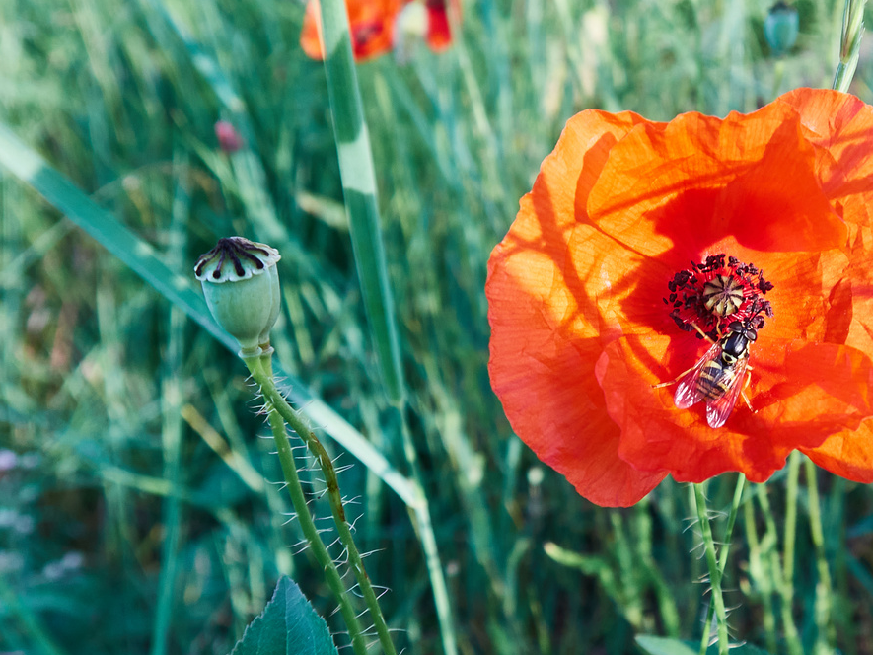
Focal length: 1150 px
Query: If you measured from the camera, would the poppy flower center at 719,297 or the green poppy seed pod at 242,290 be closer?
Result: the green poppy seed pod
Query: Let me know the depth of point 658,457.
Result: 17.1 cm
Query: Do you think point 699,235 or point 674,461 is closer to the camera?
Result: point 674,461
